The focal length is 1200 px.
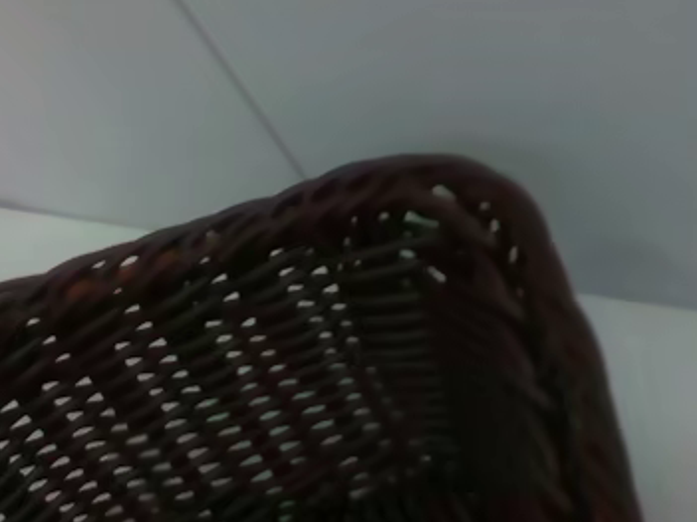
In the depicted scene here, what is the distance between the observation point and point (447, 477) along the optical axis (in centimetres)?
34.2

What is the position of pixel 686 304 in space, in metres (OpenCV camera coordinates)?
(0.100, 0.013, 0.363)

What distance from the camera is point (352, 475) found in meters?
0.352

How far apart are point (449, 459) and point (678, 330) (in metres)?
0.081

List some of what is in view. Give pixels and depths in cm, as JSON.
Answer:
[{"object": "basket", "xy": [259, 517], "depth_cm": 36.0}]

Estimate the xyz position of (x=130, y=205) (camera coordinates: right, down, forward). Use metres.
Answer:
(-0.085, -0.022, 0.467)

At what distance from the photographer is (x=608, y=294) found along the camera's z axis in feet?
1.237

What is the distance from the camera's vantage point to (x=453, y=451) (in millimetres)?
338

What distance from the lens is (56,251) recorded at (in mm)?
491

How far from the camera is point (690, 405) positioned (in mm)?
346

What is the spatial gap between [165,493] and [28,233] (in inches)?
7.33

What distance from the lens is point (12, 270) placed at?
496 millimetres

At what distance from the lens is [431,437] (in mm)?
339
